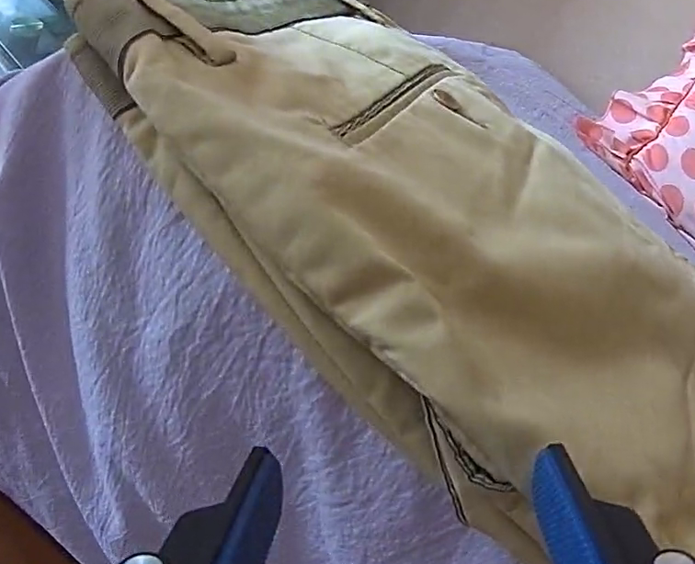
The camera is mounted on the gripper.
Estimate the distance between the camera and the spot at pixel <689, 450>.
16.7 cm

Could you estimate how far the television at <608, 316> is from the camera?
I don't see a television.

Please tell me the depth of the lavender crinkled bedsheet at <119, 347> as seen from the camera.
18.9 cm

